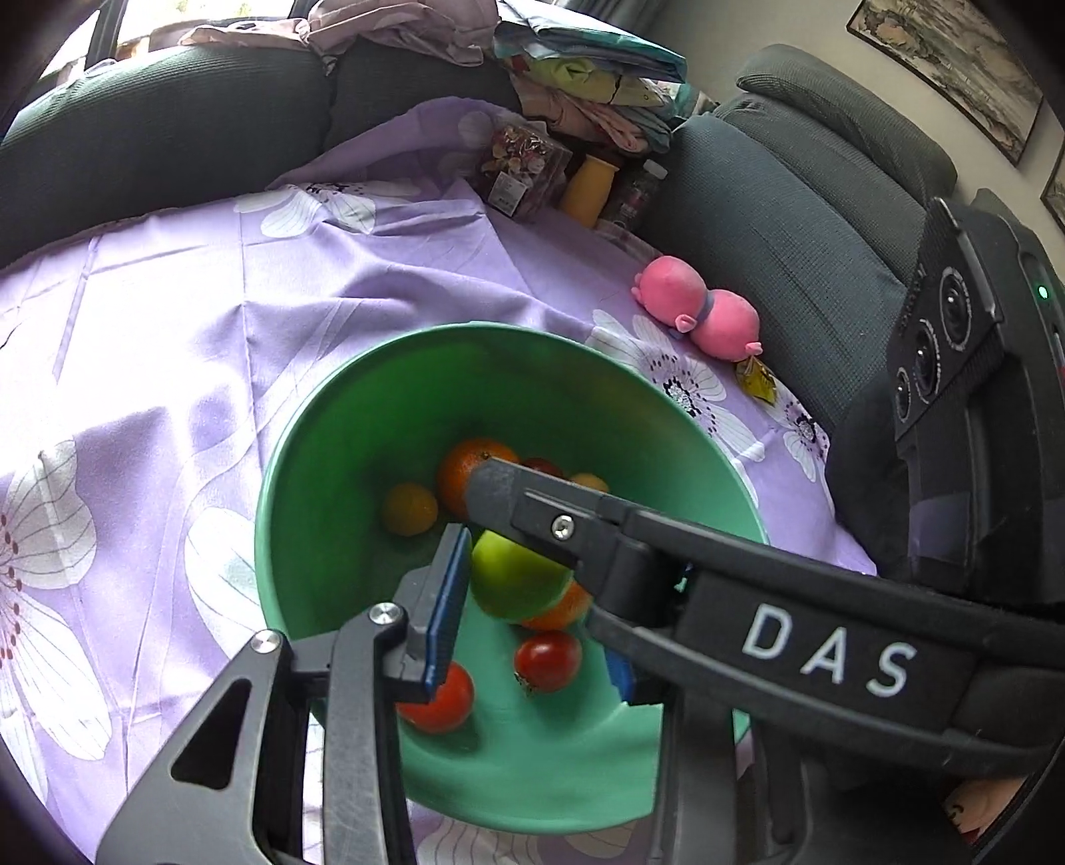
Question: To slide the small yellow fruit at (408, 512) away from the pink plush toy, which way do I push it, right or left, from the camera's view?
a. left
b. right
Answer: a.

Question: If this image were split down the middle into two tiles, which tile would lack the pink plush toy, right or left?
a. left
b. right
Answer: a.

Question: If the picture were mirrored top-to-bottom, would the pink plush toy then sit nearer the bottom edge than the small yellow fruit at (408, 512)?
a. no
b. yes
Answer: b.

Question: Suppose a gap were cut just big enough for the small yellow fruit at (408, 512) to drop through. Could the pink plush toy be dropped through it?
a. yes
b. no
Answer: b.

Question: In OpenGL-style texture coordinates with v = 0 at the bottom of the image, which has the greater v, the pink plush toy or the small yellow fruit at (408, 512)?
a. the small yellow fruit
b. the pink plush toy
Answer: b.

